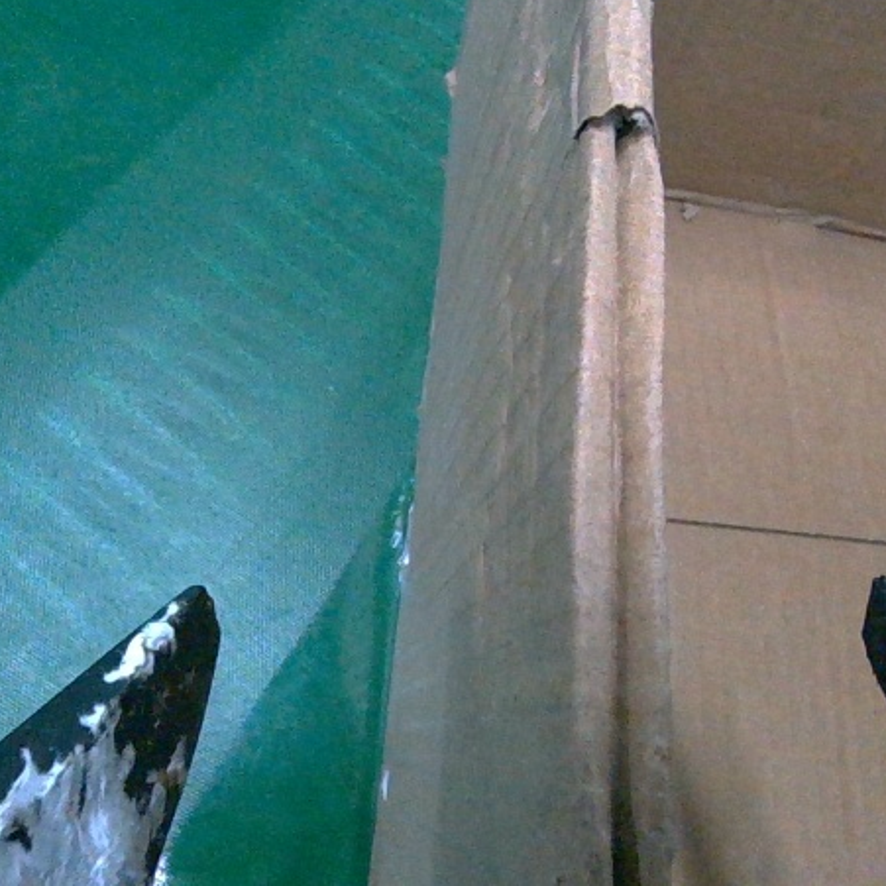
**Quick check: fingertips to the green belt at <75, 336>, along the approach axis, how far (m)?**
Approximately 0.177 m.

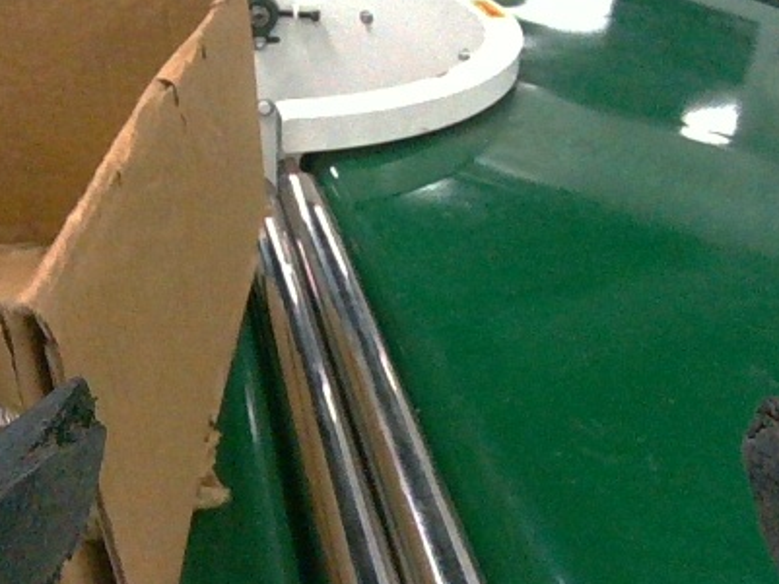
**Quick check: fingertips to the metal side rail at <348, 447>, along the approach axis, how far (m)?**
Approximately 0.215 m.

